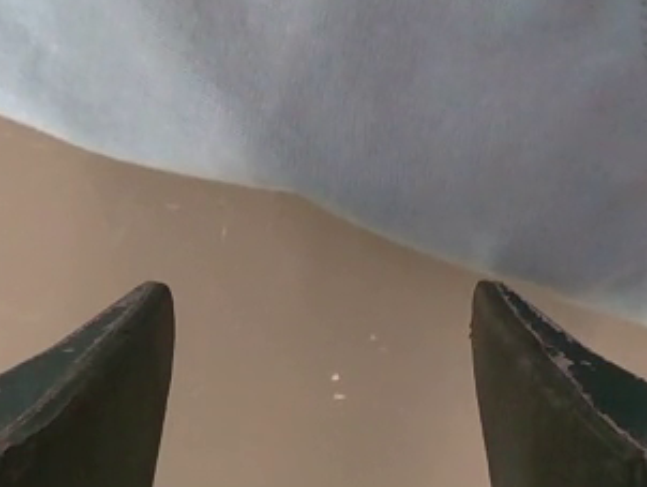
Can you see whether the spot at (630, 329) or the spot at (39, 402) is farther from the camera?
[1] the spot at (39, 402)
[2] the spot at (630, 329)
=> 2
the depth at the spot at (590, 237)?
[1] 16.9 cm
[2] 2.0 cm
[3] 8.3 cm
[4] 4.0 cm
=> 1
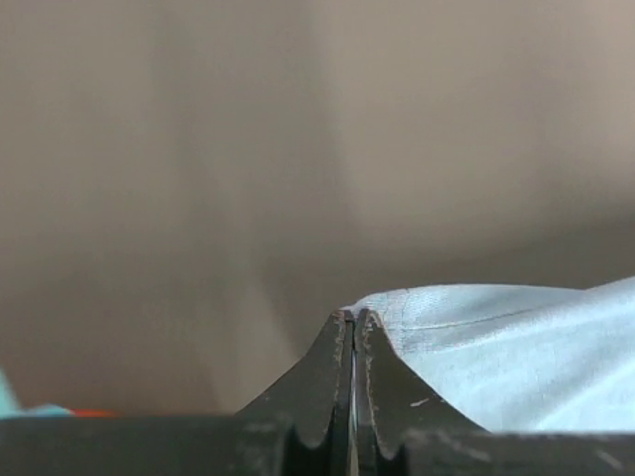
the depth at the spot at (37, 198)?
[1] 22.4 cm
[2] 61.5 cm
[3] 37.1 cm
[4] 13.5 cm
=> 1
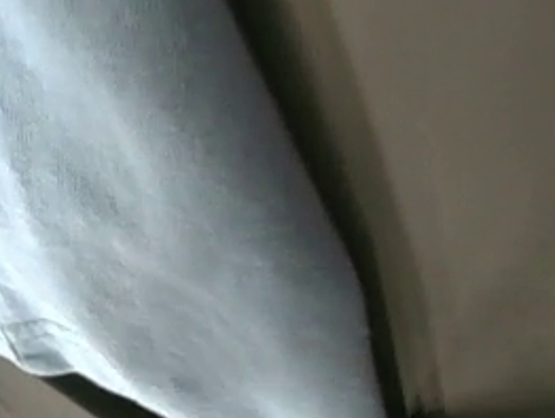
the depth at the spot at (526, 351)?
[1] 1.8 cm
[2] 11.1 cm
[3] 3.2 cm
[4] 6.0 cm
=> 2
